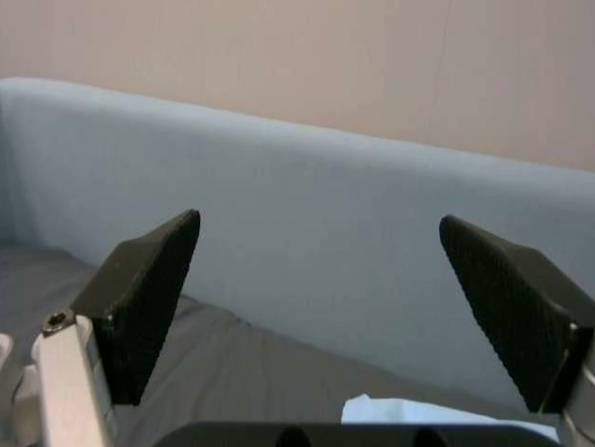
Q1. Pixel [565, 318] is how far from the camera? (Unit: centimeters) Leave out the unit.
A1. 7.3

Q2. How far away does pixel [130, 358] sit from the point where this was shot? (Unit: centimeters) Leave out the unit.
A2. 7.9

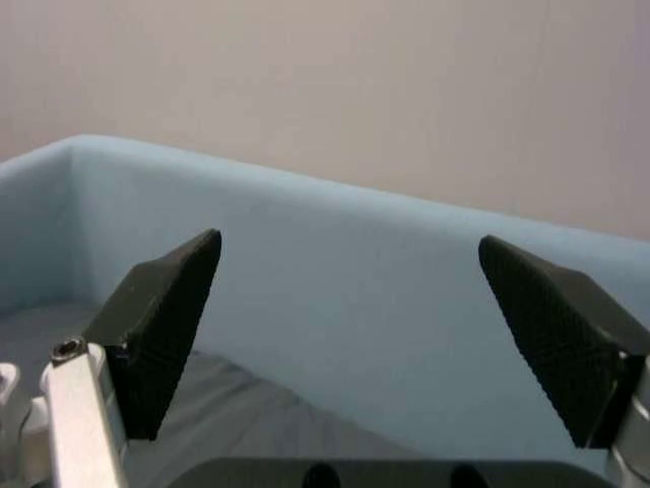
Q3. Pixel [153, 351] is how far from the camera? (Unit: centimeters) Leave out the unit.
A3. 8.2

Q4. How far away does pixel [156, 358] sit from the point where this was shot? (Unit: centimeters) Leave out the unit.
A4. 8.4

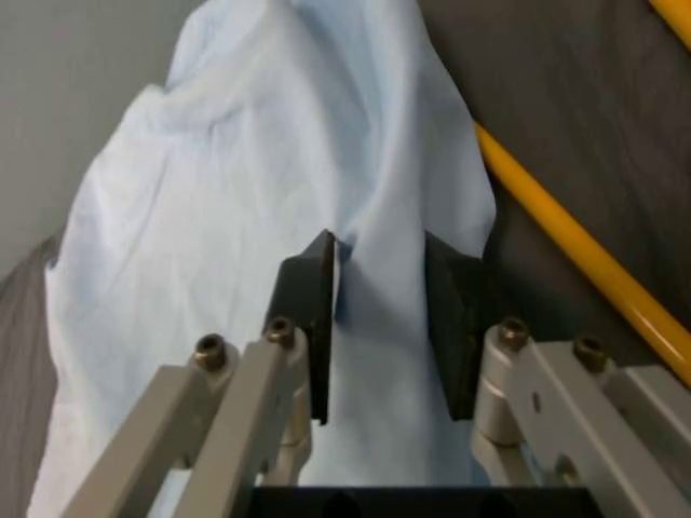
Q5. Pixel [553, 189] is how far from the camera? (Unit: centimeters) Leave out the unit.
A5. 15.6

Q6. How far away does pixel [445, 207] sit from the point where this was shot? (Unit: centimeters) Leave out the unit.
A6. 15.9

